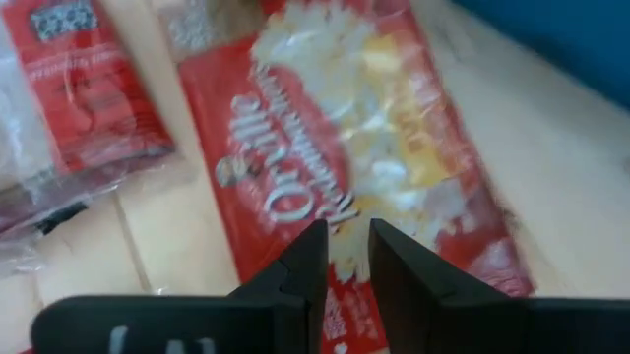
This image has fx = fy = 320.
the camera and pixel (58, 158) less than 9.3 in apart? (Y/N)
Y
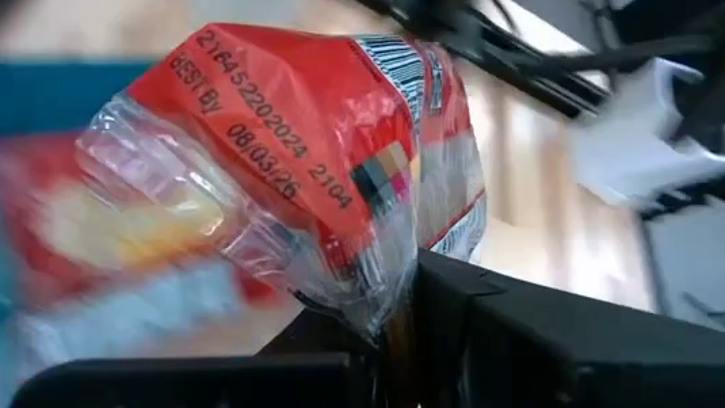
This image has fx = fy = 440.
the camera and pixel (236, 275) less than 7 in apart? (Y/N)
N
